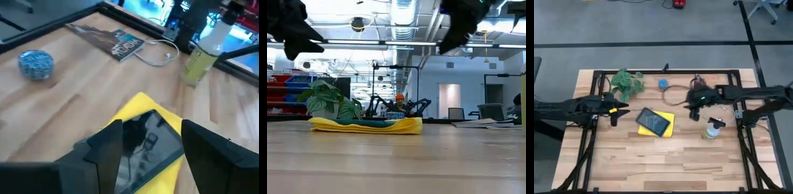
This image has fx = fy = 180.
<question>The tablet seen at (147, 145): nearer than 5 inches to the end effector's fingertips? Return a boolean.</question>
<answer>False</answer>
